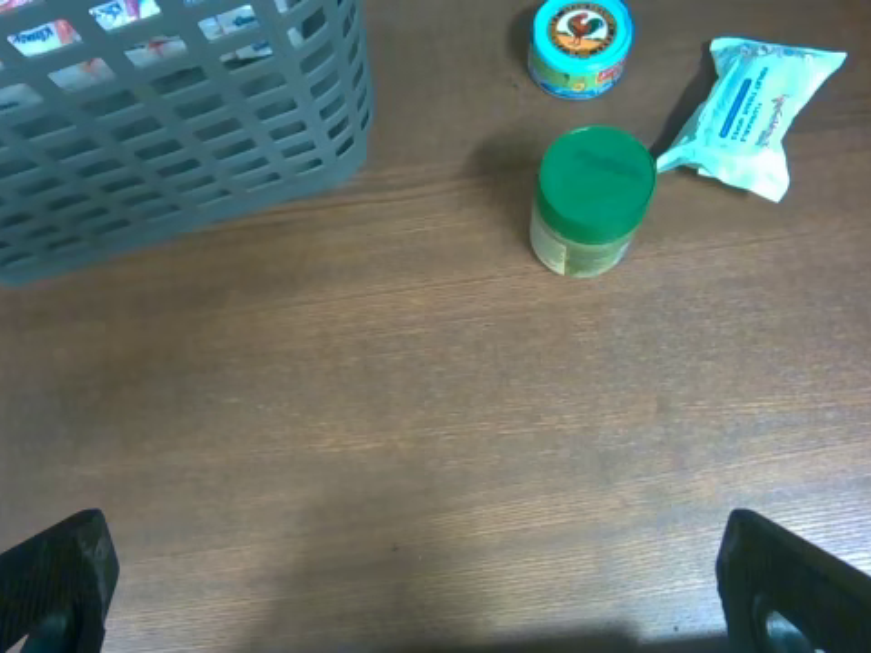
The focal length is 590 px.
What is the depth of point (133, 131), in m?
0.33
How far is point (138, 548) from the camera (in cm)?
39.0
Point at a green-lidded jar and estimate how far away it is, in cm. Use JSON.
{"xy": [596, 178], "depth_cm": 33.7}
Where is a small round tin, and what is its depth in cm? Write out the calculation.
Pixel: (583, 29)
Endpoints: (530, 49), (628, 49)
Size in pixels = 628 - 530 = 98 px
Actual size ≈ 7.0 cm
Depth = focal length × actual size / size in pixels = 590 × 7.0 / 98 = 42.1 cm
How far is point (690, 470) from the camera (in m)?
0.36
